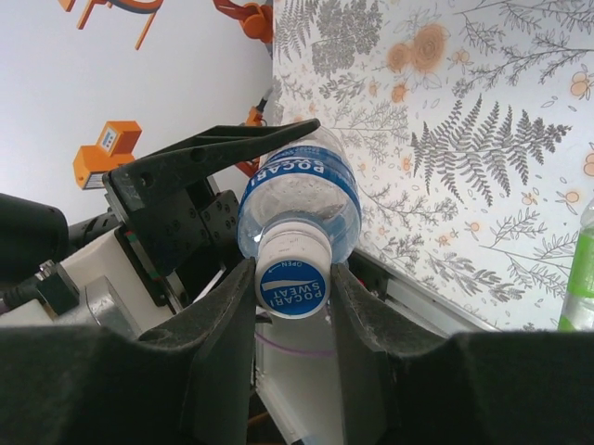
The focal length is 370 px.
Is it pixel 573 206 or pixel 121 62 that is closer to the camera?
pixel 573 206

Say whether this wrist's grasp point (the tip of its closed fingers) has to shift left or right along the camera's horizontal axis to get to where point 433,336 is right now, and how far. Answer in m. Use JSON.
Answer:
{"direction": "right", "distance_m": 0.029}

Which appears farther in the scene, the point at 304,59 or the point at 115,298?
the point at 304,59

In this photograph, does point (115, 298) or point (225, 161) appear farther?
point (225, 161)

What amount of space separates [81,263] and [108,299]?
0.116 feet

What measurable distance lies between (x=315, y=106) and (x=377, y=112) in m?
0.144

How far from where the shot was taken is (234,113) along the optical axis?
2.396ft

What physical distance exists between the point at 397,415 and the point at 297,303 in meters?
0.077

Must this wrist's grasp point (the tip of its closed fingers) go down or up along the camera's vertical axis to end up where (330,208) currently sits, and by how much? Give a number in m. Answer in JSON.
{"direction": "up", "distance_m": 0.025}

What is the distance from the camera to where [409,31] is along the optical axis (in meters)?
0.389

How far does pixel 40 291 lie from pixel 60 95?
571mm

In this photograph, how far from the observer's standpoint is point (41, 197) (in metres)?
0.603

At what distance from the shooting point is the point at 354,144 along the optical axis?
498 millimetres

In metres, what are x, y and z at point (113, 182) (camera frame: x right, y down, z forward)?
(-0.090, -0.019, 0.176)

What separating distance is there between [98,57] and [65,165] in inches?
7.33

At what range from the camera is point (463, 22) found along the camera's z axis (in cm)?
33.4

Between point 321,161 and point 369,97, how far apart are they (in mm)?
316

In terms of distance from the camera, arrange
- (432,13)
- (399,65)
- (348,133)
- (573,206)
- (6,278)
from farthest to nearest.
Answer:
(348,133), (399,65), (432,13), (573,206), (6,278)

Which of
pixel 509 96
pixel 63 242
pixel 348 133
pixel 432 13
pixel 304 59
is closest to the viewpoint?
pixel 63 242

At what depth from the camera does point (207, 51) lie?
26.37 inches

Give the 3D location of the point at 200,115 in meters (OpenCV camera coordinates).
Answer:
(-0.189, -0.203, 0.698)

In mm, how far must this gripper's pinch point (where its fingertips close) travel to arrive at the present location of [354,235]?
43

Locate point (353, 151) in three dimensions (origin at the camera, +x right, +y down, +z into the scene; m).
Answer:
(0.075, -0.096, 0.502)

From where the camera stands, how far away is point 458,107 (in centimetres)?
35.2

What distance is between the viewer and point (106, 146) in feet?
2.078

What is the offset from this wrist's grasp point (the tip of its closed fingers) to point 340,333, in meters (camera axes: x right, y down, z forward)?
(0.015, 0.018, -0.029)

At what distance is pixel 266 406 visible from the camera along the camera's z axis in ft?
2.980
